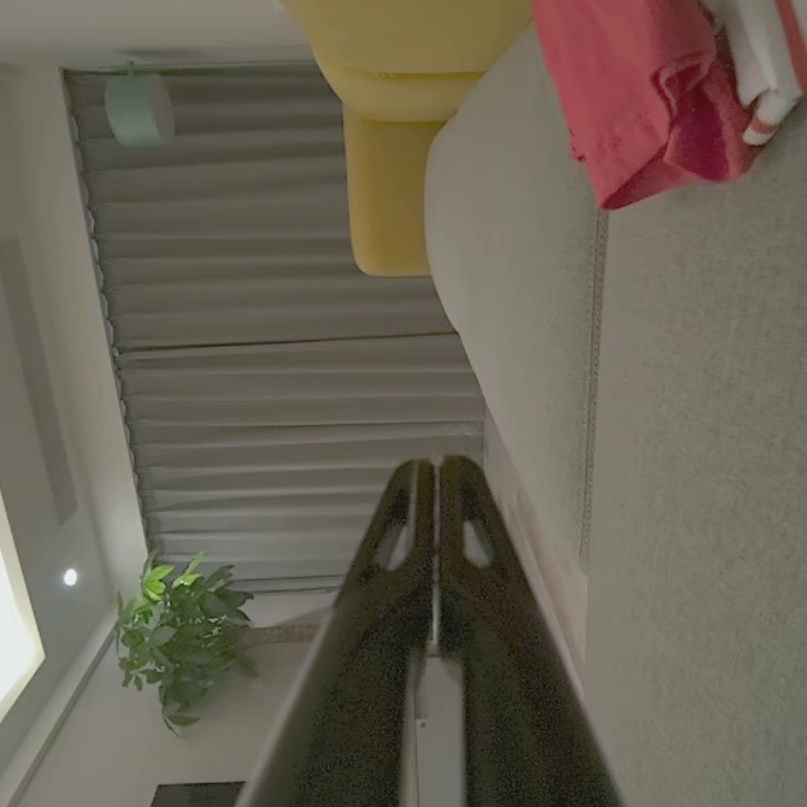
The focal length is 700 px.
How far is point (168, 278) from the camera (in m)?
3.67
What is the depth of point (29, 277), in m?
3.50
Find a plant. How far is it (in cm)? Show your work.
Location: (179, 627)
Edges: (179, 574), (188, 723)
Size in pixels = √((188 − 179)² + (723 − 574)²) = 149 px
True size ≈ 71.8 cm
Distance = focal length × true size / size in pixels = 700 × 71.8 / 149 = 337.3 cm
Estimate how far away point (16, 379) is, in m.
3.36
